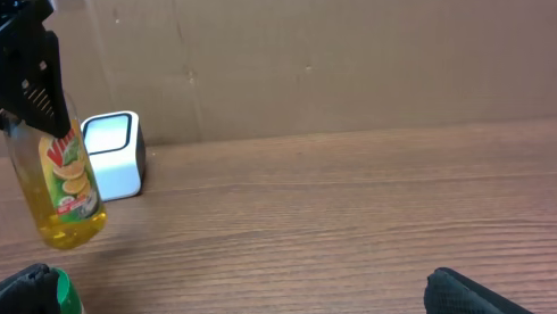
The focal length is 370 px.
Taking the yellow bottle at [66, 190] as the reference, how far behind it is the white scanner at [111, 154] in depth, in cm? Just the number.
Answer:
18.9
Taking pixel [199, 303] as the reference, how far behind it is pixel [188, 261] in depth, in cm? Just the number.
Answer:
5.0
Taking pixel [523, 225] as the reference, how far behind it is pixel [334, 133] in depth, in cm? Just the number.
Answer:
24.2
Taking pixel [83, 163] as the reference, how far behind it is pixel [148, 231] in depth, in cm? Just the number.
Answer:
12.3
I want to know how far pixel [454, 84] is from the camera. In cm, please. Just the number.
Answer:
58.7
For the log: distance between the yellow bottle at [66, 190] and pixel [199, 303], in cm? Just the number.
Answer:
15.1
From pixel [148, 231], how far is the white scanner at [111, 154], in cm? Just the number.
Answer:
12.8
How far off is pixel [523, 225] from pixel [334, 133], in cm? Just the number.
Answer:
30.5
